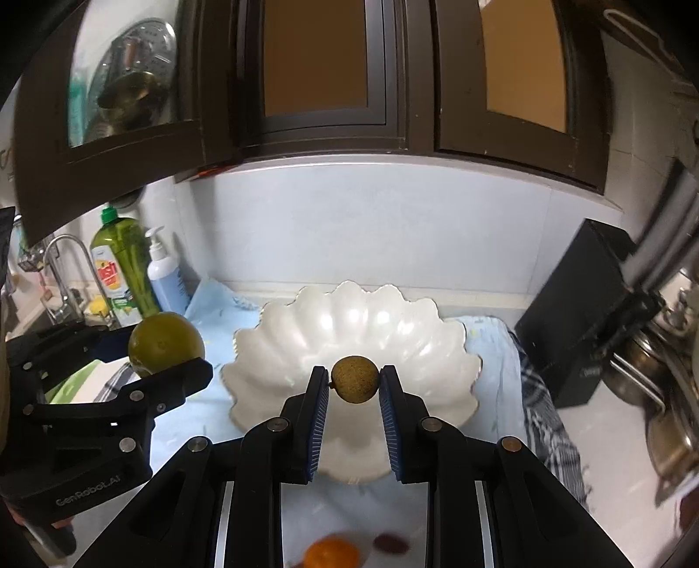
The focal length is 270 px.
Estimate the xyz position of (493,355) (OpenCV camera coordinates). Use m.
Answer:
(0.191, 0.075, 0.329)

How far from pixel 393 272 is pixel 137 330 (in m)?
0.345

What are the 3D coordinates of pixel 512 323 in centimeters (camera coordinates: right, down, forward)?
(26.7, 3.8, 39.7)

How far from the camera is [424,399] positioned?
11.32 inches

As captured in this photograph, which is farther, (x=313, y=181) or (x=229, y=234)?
(x=229, y=234)

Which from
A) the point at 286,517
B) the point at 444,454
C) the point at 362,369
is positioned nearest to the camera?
the point at 444,454

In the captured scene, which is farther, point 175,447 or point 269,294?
point 269,294

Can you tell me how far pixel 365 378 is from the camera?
0.369 ft

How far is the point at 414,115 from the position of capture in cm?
32.0

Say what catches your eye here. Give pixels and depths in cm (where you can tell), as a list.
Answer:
- white scalloped bowl (350, 323): 38.9 cm
- dark red fruit (391, 544)
- small brown fruit (355, 378): 11.2 cm

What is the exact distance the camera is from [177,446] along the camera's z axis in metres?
0.234

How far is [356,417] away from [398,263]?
224 millimetres

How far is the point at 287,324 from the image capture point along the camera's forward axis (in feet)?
1.201

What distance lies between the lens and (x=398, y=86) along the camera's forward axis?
0.346m

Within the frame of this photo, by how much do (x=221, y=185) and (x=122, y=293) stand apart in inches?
10.07

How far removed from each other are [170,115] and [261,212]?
0.231 m

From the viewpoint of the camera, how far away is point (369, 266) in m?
0.400

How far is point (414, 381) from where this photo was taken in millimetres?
315
